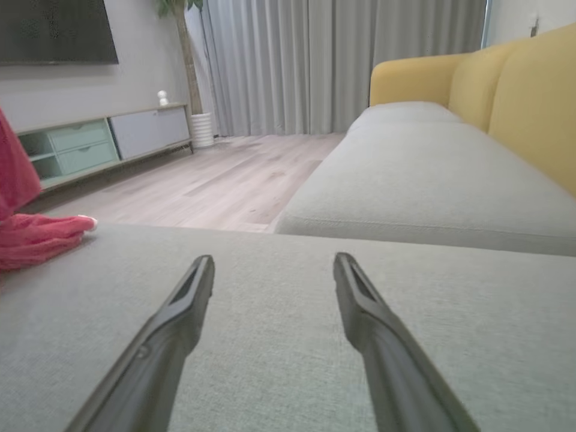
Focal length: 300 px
depth reading for the grey cushion at [270, 372] (feet): 0.6
depth reading for the point at [370, 40] (feet): 10.7
depth reading for the low cabinet at [96, 144] (feet): 6.9
depth reading for the point at [111, 353] (feet): 0.7
depth reading for the point at [65, 392] (feet): 0.6
